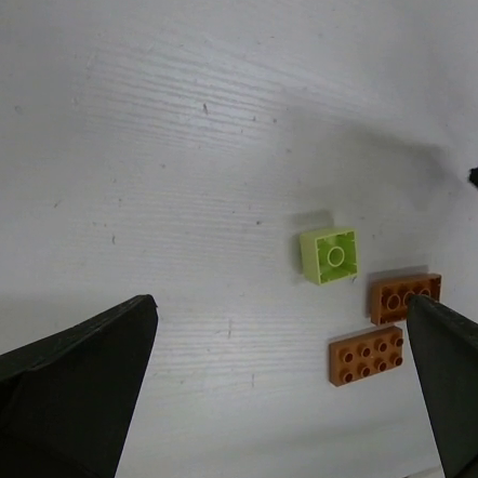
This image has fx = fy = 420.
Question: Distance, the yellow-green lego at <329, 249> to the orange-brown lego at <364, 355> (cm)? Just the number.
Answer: 9.6

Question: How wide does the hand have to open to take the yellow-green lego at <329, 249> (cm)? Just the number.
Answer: 3.6

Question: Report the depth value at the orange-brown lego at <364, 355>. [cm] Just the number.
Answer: 31.4

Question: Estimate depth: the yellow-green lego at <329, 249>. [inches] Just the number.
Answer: 10.5

